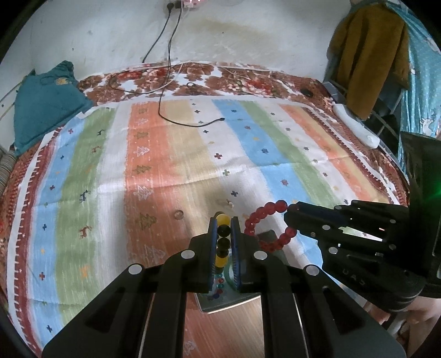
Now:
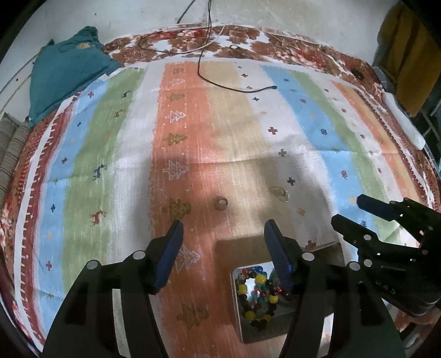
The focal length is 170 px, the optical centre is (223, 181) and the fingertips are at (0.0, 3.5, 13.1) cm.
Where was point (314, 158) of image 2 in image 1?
[254, 173]
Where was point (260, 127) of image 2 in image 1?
[209, 155]
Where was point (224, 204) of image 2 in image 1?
[181, 215]
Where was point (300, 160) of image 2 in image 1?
[241, 177]
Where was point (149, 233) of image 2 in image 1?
[126, 239]
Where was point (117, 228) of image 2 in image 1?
[101, 239]
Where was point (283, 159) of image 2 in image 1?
[227, 177]
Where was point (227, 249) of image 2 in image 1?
[185, 247]
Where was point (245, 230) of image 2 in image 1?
[198, 232]
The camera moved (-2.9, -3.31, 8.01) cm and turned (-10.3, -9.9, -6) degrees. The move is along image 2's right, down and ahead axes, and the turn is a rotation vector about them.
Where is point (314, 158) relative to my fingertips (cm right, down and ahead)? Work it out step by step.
Match in image 1: (254, 173)
Lens distortion: too large to triangulate
Depth by eye ≈ 29.6 cm
Right of the camera ≈ 17.7 cm
Down from the camera ≈ -4.6 cm
Offset = (right, down, depth) − fingertips = (17.7, -4.6, 29.6) − (0.0, 3.5, 13.1) = (17.7, -8.1, 16.5) cm
Between the fingers? no
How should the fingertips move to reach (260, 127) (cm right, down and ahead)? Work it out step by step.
Match in image 1: (209, 155)
Lens distortion: too large to triangulate
Depth by eye ≈ 32.2 cm
Right of the camera ≈ 7.5 cm
Down from the camera ≈ -10.8 cm
Offset = (right, down, depth) − fingertips = (7.5, -10.8, 32.2) − (0.0, 3.5, 13.1) = (7.5, -14.3, 19.1) cm
Between the fingers? no
